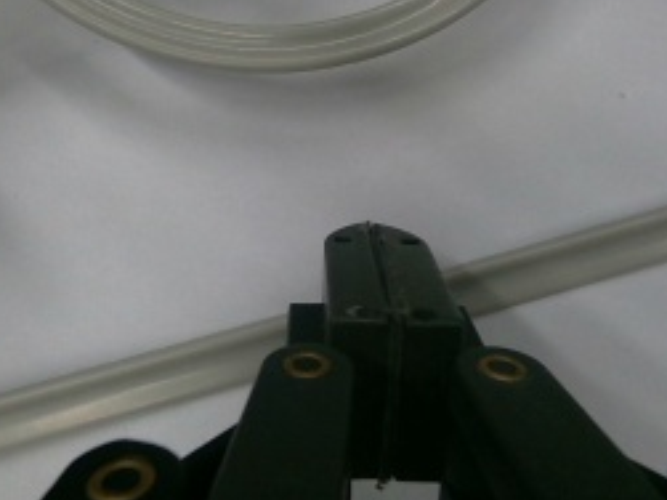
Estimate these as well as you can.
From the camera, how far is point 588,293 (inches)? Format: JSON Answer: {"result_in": 4.6}
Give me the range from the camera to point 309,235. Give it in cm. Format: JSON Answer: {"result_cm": 12.2}
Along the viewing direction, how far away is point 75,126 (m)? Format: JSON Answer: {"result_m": 0.130}
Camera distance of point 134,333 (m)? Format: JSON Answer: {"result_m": 0.116}
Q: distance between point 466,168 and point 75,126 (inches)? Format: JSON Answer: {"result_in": 3.5}
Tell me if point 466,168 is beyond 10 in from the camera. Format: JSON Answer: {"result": false}
